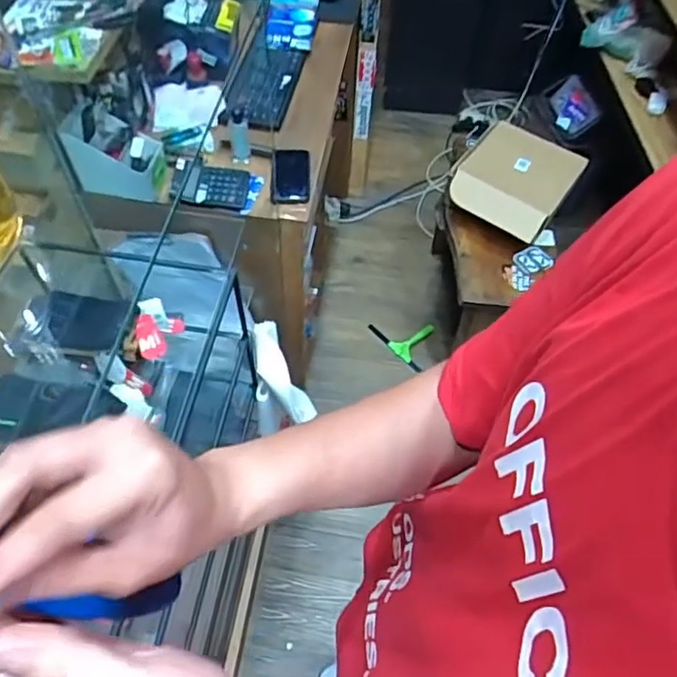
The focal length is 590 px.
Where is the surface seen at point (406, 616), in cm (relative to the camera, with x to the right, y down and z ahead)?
(4.7, 19.0, 40.4)

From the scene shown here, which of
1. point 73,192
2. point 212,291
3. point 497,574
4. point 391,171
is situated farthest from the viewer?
point 391,171

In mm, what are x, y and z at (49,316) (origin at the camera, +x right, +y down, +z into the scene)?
(-450, -34, 919)

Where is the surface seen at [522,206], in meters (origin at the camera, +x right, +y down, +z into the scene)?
(0.429, -0.307, 1.374)

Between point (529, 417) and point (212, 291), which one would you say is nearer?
point (529, 417)

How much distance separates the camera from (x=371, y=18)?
5.383 ft

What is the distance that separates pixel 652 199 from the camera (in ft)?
0.93

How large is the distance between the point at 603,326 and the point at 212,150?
1.04 metres

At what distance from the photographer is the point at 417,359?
180.3 cm

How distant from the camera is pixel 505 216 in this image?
4.582ft

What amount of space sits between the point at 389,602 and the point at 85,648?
0.28 meters

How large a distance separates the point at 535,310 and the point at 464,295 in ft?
3.41

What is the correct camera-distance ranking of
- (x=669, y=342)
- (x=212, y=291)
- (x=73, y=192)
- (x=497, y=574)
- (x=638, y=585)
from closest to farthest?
1. (x=638, y=585)
2. (x=669, y=342)
3. (x=497, y=574)
4. (x=73, y=192)
5. (x=212, y=291)

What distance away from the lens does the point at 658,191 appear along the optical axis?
282mm

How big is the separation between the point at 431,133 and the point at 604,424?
233.8 cm

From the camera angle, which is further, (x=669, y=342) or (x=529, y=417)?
(x=529, y=417)

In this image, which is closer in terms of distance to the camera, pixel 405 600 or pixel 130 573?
pixel 130 573

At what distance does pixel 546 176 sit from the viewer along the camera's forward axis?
4.675 feet

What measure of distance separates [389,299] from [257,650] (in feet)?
3.61

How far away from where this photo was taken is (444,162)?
2.28m

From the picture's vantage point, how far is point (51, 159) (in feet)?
3.38

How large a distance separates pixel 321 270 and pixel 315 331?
0.721 ft

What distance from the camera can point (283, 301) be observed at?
141.6cm
